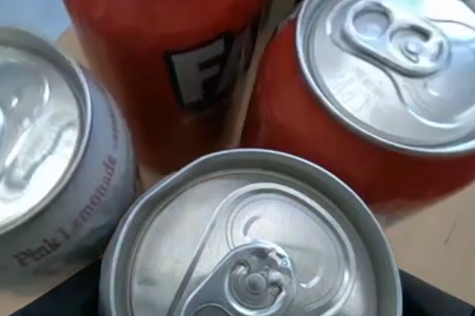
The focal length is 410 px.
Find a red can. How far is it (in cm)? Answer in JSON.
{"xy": [393, 97], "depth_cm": 9.0}
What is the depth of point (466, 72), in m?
0.093
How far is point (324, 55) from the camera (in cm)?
9.1
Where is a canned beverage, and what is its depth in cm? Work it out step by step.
Location: (249, 293)
Edge pixels: (100, 288), (399, 288)
Apparent size = 399 - 100 = 299 px
True size ≈ 5.9 cm
Depth = focal length × true size / apparent size = 410 × 5.9 / 299 = 8.1 cm
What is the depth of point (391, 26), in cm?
9.3
